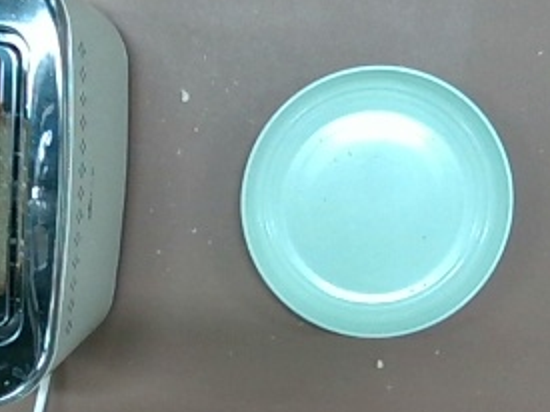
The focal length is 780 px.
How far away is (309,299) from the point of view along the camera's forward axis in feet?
1.907

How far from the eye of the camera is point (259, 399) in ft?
1.978

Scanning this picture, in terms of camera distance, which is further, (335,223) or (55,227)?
(335,223)

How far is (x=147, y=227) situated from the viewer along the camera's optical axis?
59.3cm

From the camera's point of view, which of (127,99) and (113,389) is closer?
(127,99)

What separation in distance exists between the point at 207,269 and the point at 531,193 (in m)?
0.253

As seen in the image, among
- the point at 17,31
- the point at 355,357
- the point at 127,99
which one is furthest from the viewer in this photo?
the point at 355,357

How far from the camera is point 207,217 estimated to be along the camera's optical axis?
1.944 feet

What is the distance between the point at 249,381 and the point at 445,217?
0.648 ft

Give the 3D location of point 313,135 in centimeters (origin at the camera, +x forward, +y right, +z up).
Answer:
(57.9, 2.8, 5.1)

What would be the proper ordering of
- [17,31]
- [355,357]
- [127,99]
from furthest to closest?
[355,357]
[127,99]
[17,31]

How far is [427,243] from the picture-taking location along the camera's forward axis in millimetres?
585

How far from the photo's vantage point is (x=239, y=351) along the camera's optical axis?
0.600m

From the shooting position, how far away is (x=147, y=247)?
59.4cm

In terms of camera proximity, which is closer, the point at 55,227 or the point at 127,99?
the point at 55,227

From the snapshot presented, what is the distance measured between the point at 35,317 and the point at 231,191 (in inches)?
8.23

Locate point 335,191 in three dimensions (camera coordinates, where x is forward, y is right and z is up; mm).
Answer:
(584, 45, 10)

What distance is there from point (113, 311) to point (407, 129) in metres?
0.263

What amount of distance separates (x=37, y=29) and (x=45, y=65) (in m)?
0.018

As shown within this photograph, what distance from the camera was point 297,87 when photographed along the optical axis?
58.6cm

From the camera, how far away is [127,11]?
582mm

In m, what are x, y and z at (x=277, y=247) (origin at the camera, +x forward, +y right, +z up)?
(0.581, 0.001, -0.031)
